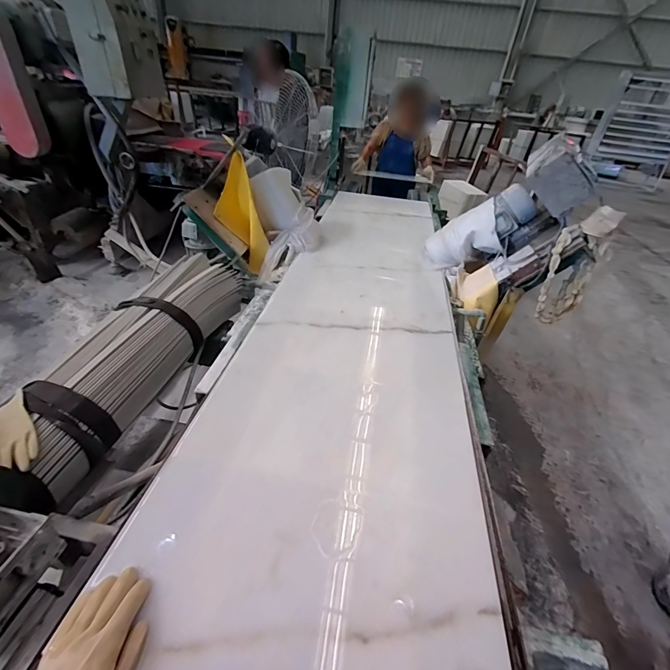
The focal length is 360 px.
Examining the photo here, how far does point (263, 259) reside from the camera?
152.7cm

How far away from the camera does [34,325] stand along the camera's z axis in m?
2.17

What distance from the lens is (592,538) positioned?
1.42 meters

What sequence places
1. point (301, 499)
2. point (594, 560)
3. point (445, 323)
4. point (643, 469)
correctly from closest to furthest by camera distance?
1. point (301, 499)
2. point (445, 323)
3. point (594, 560)
4. point (643, 469)

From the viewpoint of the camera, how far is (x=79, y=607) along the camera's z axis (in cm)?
48.9

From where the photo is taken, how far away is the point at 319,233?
1700mm

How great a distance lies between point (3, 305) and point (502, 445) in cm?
292.1

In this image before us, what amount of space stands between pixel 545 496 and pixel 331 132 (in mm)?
2357

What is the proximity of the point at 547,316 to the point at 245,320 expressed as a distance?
44.50 inches

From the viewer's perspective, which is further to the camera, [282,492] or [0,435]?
[0,435]

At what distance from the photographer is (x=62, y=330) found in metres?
2.14

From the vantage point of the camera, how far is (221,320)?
1.25 m

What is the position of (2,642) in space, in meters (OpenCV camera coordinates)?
(-0.449, 0.415, 0.484)

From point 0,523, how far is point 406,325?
1017 mm

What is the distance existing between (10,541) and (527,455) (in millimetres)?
1829

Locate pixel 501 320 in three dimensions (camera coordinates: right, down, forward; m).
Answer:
(0.650, -0.057, 1.402)

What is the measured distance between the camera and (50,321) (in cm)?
220.4

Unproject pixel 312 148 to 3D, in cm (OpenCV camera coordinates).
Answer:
(-14.4, -119.9, 230.9)

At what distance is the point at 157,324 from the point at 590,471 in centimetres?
193.6

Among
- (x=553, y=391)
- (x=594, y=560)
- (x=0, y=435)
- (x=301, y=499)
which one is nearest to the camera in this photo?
(x=301, y=499)

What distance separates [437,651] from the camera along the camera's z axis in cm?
48.8

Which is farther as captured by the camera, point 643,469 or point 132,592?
point 643,469

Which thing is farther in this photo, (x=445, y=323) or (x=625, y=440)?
(x=625, y=440)
